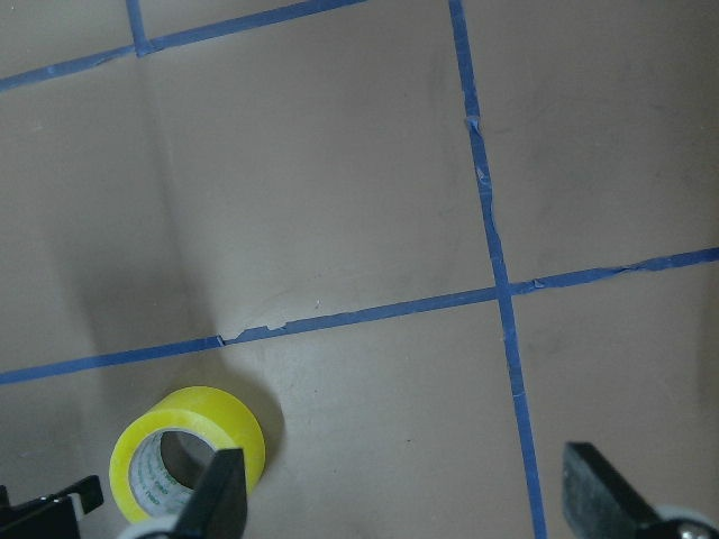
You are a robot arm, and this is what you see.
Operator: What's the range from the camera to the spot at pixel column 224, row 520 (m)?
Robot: Somewhere near 0.12 metres.
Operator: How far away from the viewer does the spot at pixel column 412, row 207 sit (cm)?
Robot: The spot at pixel column 412, row 207 sits about 40 centimetres away.
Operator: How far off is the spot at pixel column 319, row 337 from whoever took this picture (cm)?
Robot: I'd say 42 centimetres.
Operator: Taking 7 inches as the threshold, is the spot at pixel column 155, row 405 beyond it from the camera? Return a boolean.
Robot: True
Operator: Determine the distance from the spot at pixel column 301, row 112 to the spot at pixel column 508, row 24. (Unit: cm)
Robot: The distance is about 17 centimetres.
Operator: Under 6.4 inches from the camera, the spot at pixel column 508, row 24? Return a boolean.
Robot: False
